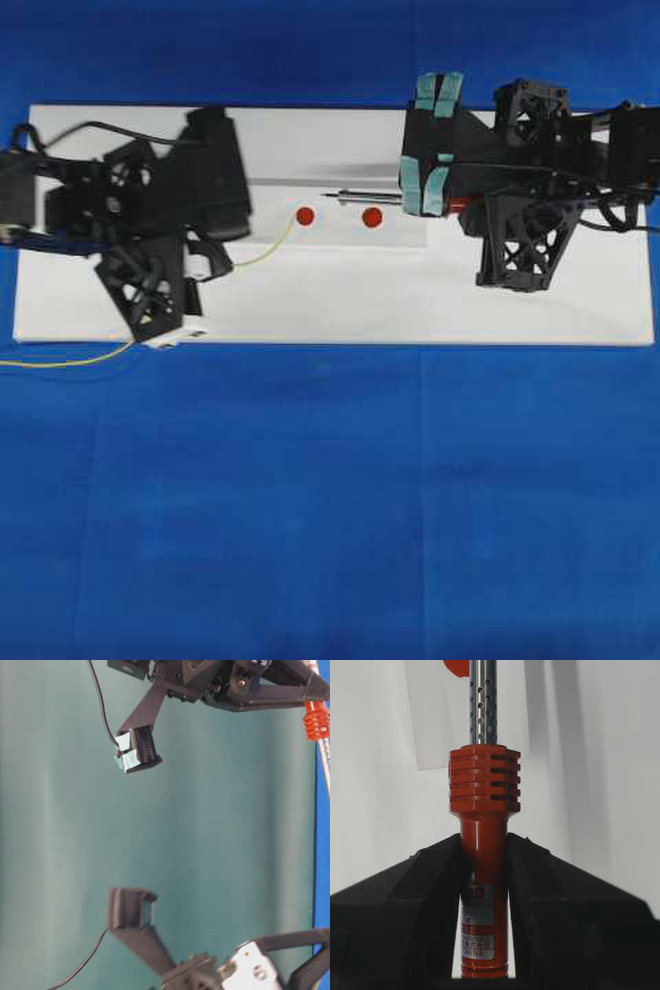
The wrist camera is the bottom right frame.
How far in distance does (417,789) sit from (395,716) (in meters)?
0.04

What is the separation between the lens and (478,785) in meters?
0.14

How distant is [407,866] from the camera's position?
0.11 meters

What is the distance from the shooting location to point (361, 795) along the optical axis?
22.1cm

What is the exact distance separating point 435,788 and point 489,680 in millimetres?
85

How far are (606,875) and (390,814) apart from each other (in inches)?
4.72

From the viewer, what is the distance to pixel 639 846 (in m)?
0.24

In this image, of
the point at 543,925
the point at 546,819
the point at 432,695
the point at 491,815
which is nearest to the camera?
the point at 543,925

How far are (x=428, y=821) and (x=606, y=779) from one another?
3.73 inches

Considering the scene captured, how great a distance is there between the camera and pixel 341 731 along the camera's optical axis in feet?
0.70

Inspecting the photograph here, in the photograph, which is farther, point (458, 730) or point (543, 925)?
point (458, 730)

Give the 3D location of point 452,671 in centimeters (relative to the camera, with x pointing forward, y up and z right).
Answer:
(19.8, 6.7, -1.9)

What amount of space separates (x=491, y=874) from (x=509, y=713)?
89mm

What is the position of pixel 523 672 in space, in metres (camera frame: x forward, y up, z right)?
(0.205, 0.070, 0.013)

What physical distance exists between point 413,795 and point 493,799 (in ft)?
0.30

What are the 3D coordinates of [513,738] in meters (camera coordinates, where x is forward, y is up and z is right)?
(0.208, 0.040, 0.009)

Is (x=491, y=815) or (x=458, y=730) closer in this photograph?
(x=491, y=815)

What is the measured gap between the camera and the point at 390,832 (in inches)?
8.94

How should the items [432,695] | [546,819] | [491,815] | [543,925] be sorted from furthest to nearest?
[546,819] → [432,695] → [491,815] → [543,925]

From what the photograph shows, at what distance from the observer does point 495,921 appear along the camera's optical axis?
148 mm

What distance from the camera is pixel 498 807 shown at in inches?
5.61

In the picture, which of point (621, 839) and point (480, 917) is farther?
point (621, 839)

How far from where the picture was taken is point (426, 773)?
0.729ft
